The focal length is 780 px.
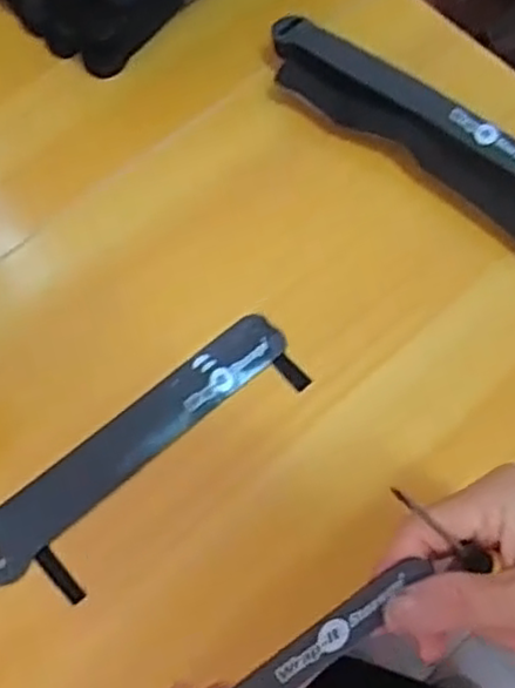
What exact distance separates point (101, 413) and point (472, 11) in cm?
113.9

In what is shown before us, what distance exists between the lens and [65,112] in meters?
0.522

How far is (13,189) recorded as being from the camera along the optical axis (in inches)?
19.84

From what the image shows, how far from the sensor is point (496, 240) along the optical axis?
45.7cm

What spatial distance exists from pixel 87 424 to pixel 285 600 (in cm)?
14.5

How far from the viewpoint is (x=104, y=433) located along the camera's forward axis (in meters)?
0.433

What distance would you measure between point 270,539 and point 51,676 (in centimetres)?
12.5

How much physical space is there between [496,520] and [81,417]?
0.244 meters

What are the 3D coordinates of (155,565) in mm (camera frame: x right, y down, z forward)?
(-52, 113, 401)

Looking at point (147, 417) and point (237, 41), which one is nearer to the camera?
point (147, 417)

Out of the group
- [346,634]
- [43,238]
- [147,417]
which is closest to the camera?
[346,634]

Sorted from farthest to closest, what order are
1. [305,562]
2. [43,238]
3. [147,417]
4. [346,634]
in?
[43,238]
[147,417]
[305,562]
[346,634]

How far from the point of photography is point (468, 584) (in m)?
0.275

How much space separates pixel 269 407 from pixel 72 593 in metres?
0.139

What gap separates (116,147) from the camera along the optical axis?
0.506 m

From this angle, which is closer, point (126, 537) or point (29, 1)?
point (126, 537)

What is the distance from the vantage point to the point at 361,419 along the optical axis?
42.6cm

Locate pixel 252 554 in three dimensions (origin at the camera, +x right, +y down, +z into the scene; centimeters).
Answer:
(-0.2, 10.8, 39.8)

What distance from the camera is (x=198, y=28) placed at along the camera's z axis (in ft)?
1.759

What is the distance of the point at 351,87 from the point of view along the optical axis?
48.0 centimetres

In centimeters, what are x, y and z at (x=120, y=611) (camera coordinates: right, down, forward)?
(-6.9, 13.4, 39.4)

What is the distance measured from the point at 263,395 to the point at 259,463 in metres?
0.038
